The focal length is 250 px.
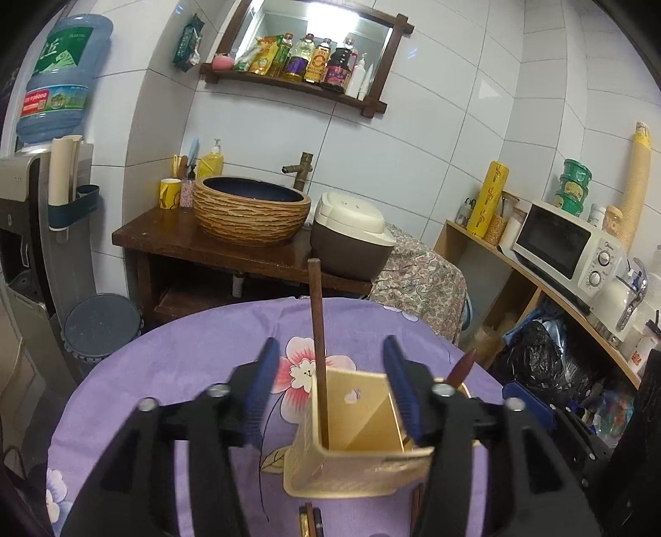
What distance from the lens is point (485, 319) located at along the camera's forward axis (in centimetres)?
101.8

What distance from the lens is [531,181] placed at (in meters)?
0.831

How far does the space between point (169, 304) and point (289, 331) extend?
592 millimetres

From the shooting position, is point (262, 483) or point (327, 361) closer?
point (262, 483)

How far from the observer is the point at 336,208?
61.3 cm

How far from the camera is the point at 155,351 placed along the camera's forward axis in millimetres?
287

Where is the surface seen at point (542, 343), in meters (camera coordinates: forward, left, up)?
(0.541, -0.629, -0.196)

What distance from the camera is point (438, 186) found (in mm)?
1085

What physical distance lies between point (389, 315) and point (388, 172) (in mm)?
747

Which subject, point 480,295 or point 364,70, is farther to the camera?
point 480,295

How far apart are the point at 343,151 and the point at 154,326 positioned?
0.988m

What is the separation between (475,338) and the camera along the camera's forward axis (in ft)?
3.259

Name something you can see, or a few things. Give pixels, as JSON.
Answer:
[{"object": "microwave", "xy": [566, 252]}, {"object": "chopstick", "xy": [318, 351]}, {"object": "water jug", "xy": [58, 79]}]

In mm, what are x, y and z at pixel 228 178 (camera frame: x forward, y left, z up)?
(819, 374, 360)

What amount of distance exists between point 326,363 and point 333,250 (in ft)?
1.085

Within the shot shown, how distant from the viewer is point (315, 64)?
69.5cm

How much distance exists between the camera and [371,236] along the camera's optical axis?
0.625 m

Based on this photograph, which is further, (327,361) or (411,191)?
(411,191)
